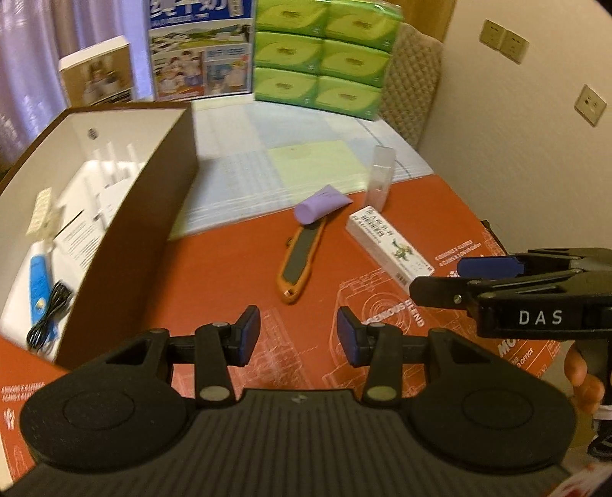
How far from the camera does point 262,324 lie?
0.951 ft

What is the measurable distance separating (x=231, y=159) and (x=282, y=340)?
0.298 meters

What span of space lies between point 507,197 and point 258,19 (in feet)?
2.891

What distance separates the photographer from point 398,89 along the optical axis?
76.5cm

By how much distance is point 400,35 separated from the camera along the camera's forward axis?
24.69 inches

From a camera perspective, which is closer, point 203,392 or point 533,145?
point 203,392

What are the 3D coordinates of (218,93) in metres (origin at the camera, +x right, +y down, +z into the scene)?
(-0.177, -0.328, 0.554)

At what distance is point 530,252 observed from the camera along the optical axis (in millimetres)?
160

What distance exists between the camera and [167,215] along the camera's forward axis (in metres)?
0.322

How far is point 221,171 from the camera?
41.9cm

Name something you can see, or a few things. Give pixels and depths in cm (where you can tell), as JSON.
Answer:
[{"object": "open brown box", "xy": [145, 229], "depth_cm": 26.8}, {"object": "purple tube", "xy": [320, 205], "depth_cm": 34.5}, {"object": "white carton", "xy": [390, 245], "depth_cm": 34.0}, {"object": "orange utility knife", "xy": [300, 264], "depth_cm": 31.8}, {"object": "coiled black cable", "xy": [50, 317]}, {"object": "clear plastic case", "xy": [379, 178]}]

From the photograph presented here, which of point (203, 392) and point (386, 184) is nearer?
point (203, 392)

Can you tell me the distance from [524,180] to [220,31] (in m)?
0.921

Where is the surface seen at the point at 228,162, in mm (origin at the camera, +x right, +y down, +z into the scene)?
(-112, -126, 433)

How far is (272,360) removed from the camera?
26.7 centimetres

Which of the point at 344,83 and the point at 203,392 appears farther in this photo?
the point at 344,83

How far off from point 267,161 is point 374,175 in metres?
0.178

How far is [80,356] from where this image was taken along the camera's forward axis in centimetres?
15.6
